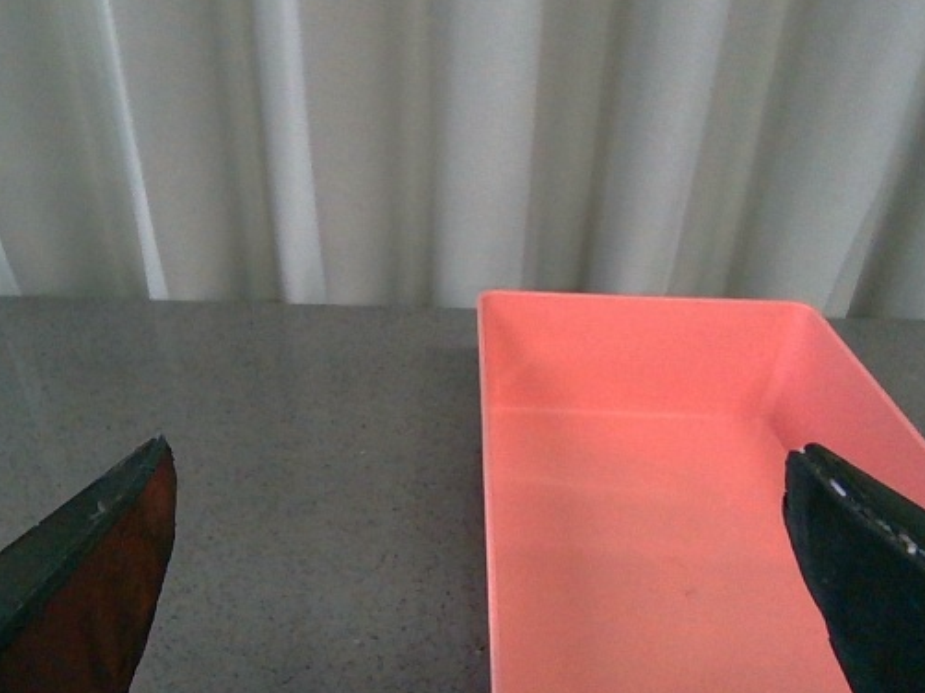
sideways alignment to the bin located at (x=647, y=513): right 15.2 cm
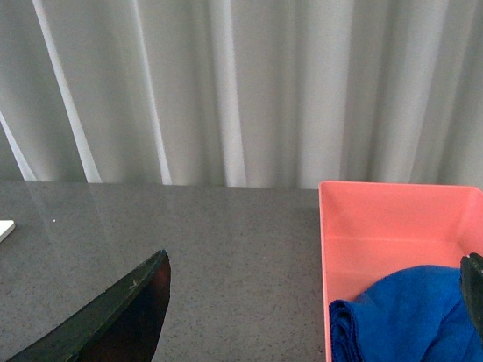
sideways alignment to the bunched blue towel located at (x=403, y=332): right 12.4 cm
